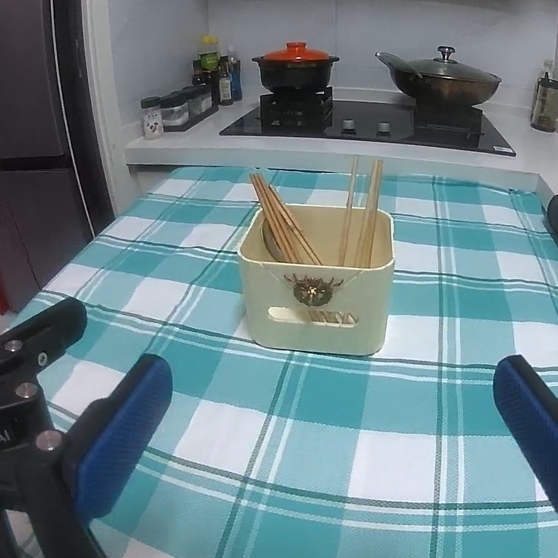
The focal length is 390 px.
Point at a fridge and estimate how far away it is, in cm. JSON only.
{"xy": [23, 192], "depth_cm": 99.7}
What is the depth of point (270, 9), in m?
1.195
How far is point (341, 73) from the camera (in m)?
1.291
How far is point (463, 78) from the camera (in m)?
0.872
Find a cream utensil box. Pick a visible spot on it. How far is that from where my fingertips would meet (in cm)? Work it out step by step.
Where the fingertips would meet: at (333, 348), depth ≈ 12.9 cm
Cream utensil box: at (328, 307), depth ≈ 39.6 cm
Ahead = object depth - fingertip depth = 39.6 - 12.9 = 26.7 cm
Right of the fingertips ≈ -0.3 cm
Down from the fingertips ≈ 3.2 cm
Distance = √(ahead² + right² + down²) = √(26.7² + (-0.3)² + 3.2²) = 26.9 cm
